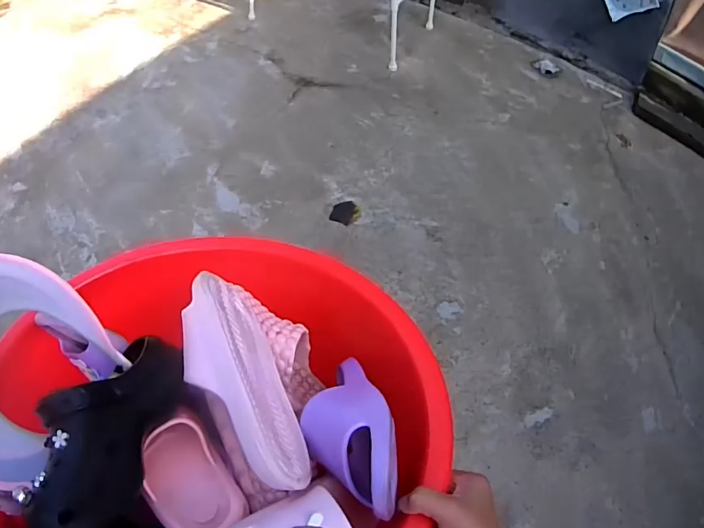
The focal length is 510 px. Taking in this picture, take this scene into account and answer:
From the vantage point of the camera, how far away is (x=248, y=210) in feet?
6.72

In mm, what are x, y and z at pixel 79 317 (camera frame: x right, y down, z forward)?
(-253, 55, 423)

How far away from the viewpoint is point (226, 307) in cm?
50.5

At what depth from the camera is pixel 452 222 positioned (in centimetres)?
212.2

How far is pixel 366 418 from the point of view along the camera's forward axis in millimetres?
424

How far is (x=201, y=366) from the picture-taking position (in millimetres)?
450

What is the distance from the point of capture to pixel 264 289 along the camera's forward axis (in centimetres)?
63.8

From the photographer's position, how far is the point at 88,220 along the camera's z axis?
194.7 cm

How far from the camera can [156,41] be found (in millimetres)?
2942

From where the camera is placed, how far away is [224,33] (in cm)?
302.6

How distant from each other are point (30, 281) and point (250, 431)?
23.6 centimetres

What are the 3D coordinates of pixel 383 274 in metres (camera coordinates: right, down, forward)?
(0.122, 0.040, 1.956)

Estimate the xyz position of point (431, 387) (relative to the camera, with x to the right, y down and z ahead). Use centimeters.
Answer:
(8.1, 12.2, 48.7)
